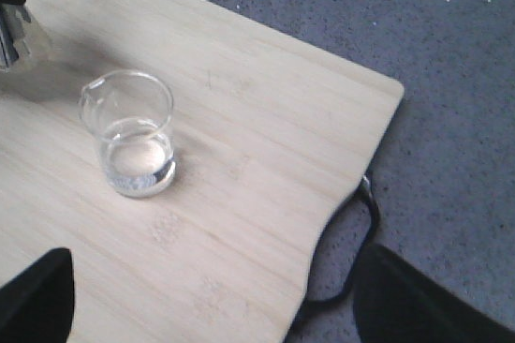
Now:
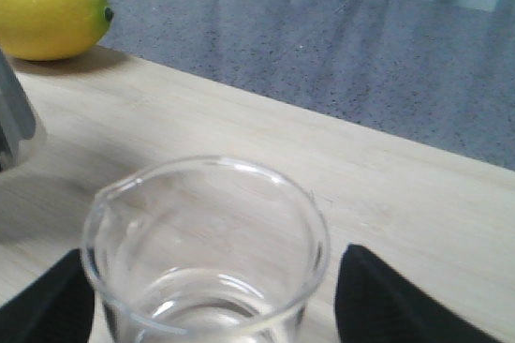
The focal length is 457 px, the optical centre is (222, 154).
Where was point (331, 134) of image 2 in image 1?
[231, 27]
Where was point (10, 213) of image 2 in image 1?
[35, 84]
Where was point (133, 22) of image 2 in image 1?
out of view
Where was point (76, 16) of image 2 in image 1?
out of view
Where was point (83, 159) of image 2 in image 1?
[72, 48]
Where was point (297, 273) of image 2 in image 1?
[189, 117]
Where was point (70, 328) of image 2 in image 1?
on the gripper
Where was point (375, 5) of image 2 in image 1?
out of view
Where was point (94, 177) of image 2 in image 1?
[79, 60]
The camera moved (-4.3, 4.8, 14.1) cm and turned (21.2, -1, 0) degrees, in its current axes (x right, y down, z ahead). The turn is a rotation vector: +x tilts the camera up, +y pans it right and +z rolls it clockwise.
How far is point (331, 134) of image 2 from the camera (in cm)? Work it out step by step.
Same point in image 1: (231, 27)
Lens distortion: small
With the camera's turn undone = (231, 27) rotated by (-21.2, 1, 0) degrees = (239, 199)
Shift in x = 239 - 331 = -92 px
Pixels from centre = 239 - 222 = 17 px
Depth = (focal length * move right - pixels from centre * move ahead) / shift = (457 * (-4.3) - 17 * 14.1) / (-92) = (-1965.1 - 239.7) / (-92) = -2204.8 / (-92) = 24.0 cm
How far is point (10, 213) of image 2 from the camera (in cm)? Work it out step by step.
Same point in image 1: (35, 84)
Lens distortion: small
With the camera's turn undone = (35, 84) rotated by (-21.2, 1, 0) degrees = (42, 255)
Shift in y = 255 - 213 = 42 px
Pixels from centre = 255 - 154 = 101 px
Depth = (focal length * move down - pixels from centre * move ahead) / shift = (457 * 4.8 - 101 * 14.1) / 42 = (2193.6 - 1424.1) / 42 = 769.5 / 42 = 18.3 cm
